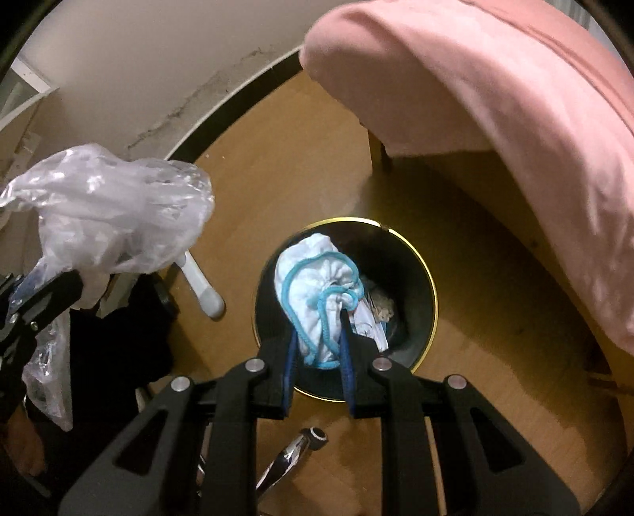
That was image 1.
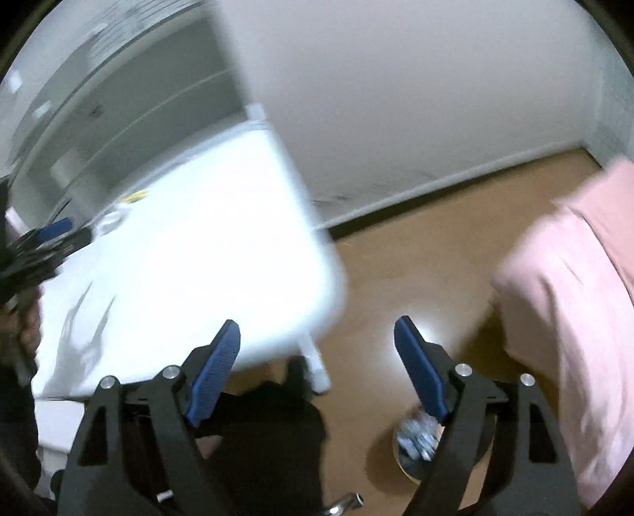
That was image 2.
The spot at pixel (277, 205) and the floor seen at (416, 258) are 798 millimeters apart.
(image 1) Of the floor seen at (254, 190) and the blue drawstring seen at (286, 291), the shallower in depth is the blue drawstring.
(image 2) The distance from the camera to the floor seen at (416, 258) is 908 millimeters.
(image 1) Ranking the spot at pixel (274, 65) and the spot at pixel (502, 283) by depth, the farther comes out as the spot at pixel (274, 65).
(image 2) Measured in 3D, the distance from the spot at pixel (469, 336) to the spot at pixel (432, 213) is 581 millimeters.
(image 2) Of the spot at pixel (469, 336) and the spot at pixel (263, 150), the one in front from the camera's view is the spot at pixel (263, 150).
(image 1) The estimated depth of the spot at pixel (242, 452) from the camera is 43 millimeters.
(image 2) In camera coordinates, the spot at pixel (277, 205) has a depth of 237 millimeters.
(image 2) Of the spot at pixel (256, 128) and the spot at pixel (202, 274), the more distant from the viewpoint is the spot at pixel (256, 128).
